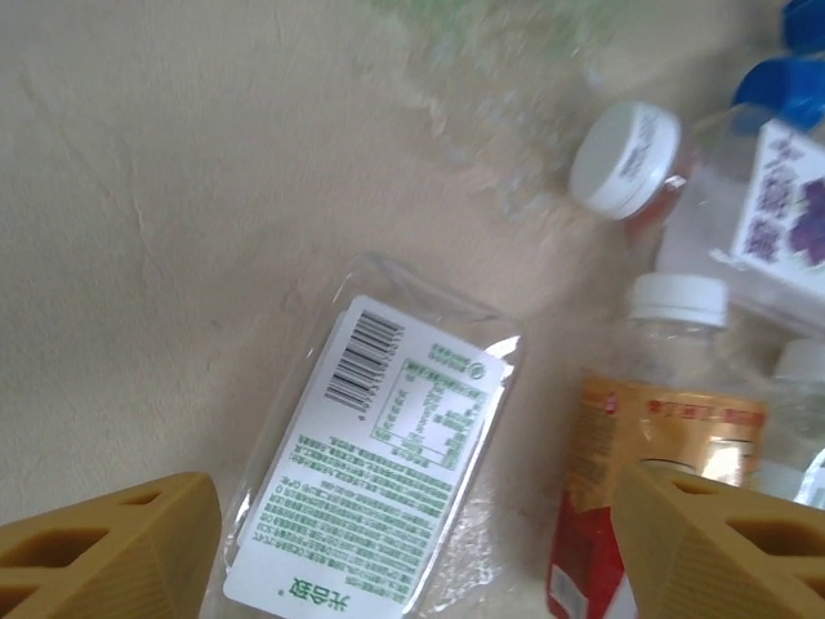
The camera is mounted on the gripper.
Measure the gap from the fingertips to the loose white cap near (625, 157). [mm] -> roughly 133 millimeters
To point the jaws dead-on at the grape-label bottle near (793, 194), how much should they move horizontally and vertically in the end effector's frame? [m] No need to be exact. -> right by 0.14 meters / up by 0.03 meters
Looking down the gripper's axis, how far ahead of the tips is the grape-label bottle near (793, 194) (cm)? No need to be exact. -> roughly 11 centimeters
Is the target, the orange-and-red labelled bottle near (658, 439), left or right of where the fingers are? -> right
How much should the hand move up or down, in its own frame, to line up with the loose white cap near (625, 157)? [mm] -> up by 43 millimeters
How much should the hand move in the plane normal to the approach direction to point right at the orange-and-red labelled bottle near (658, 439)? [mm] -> right by 76 millimeters / down by 32 millimeters
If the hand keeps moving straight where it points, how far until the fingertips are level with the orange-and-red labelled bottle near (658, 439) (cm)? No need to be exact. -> roughly 5 centimeters
